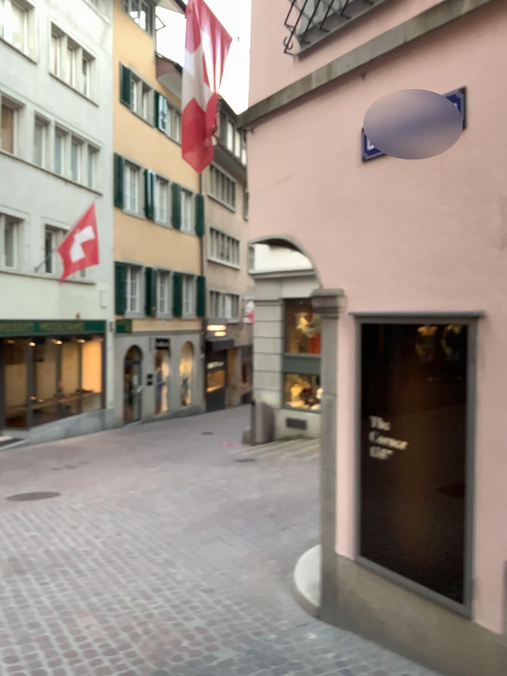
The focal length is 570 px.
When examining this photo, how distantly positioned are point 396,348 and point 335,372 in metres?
0.54

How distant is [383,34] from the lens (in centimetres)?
328

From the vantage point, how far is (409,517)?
3.28 m

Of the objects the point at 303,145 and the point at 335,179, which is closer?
the point at 335,179

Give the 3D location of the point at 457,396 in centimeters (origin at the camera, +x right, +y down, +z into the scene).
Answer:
(106, 31, 298)

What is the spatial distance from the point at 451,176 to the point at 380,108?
743mm

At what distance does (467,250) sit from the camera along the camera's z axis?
2918mm

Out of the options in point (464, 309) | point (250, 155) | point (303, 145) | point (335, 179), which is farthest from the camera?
point (250, 155)

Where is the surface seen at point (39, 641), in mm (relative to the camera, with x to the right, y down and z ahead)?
(-1340, 1906, 3551)

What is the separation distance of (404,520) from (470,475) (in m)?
0.59

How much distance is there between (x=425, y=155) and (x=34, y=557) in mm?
4389

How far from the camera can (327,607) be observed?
3.88m

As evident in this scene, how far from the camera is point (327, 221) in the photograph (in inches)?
151

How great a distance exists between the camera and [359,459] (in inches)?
144

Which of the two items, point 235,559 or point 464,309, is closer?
point 464,309

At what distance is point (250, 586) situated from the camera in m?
4.39

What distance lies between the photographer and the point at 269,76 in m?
4.40

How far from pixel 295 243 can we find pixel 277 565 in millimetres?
2685

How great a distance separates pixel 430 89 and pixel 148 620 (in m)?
3.74

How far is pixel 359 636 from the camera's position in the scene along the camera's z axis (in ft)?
11.7

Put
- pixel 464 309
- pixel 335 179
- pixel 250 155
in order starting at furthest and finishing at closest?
pixel 250 155
pixel 335 179
pixel 464 309

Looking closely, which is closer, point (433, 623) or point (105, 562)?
point (433, 623)

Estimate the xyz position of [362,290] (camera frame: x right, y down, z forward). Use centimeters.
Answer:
(68, -29, 359)
